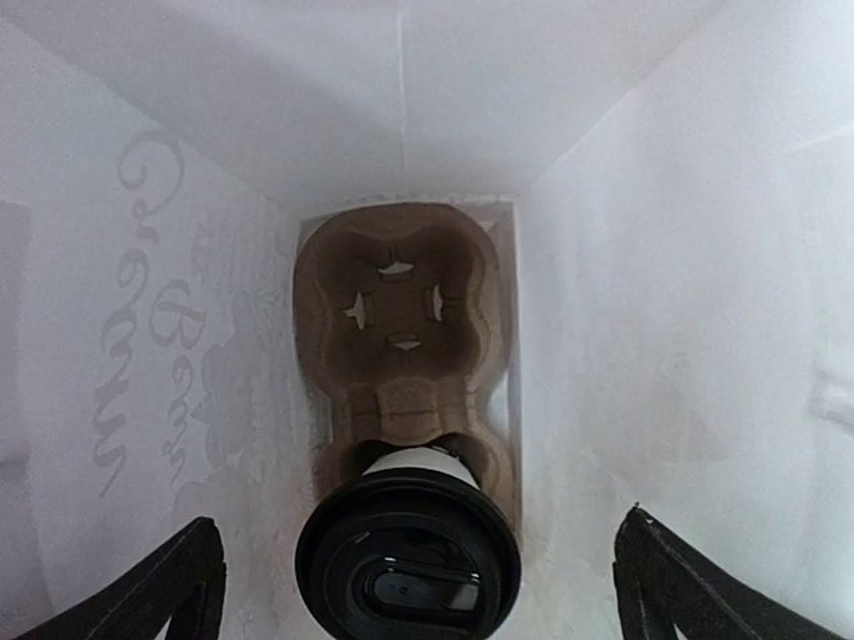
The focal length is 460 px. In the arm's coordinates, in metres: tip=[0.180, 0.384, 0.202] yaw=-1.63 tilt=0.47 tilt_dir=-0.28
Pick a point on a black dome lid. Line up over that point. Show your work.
Black dome lid: pixel (407, 554)
Spot straight below the gripper: (387, 416)
Offset right in the image ~ 0.002 m
Offset up in the image ~ -0.038 m
Image right, in the arm's axes = (cos(yaw), sin(yaw)) = (cos(-1.63), sin(-1.63)) = (-0.059, -0.998)
Image up, in the arm's axes = (-sin(yaw), cos(yaw)) = (0.998, -0.059)
Move = offset right * image right + offset up * image up = 0.002 * (-0.059, -0.998) + (-0.038) * (0.998, -0.059) = (-0.038, 0.000) m
Target = tip + move = (0.180, 0.384) + (-0.038, 0.000) = (0.142, 0.384) m
Length of the move = sqrt((-0.038)**2 + 0.000**2) = 0.038 m
Lined up already (within 0.02 m)? 0.038 >= 0.02, so no
